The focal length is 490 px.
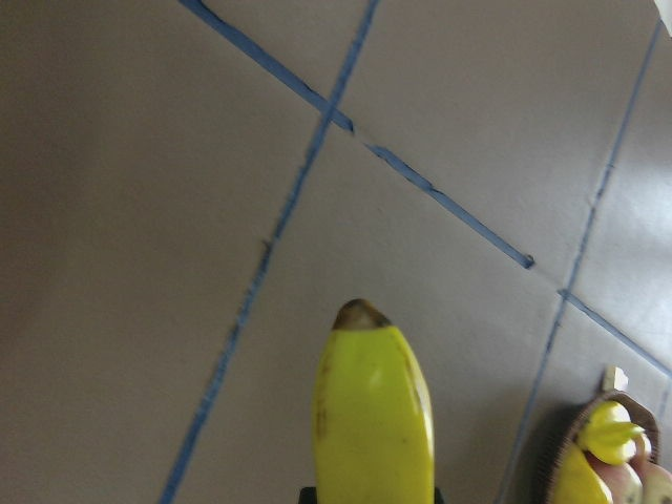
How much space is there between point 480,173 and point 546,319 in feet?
0.70

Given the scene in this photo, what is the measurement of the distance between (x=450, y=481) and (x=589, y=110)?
0.47 m

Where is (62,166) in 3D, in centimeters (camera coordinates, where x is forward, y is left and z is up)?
(28.4, 16.0, 5.1)

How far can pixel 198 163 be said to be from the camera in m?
0.34

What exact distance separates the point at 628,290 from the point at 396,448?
2.302 ft

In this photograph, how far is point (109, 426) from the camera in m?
0.33

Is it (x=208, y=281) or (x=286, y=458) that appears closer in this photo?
(x=208, y=281)

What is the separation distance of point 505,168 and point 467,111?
0.09 meters

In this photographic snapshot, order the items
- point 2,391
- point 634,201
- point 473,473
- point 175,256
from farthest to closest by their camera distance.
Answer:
point 634,201, point 473,473, point 175,256, point 2,391

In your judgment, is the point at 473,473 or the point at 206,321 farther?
the point at 473,473

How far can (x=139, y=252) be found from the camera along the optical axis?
32.3 cm

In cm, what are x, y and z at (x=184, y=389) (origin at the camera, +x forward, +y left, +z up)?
(35.8, 11.2, -9.8)

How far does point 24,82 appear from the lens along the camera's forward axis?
0.864 ft

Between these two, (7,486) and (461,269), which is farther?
(461,269)

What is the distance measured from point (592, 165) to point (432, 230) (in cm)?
28.1

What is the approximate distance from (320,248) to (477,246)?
20.5 cm

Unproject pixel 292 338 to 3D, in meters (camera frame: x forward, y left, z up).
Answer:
(0.407, 0.037, -0.070)

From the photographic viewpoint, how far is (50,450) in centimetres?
31.0

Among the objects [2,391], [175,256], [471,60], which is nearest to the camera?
[2,391]

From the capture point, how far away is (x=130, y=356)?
33.1cm

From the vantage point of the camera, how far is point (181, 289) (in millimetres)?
345

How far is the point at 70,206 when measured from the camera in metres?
0.29

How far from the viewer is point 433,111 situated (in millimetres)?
470
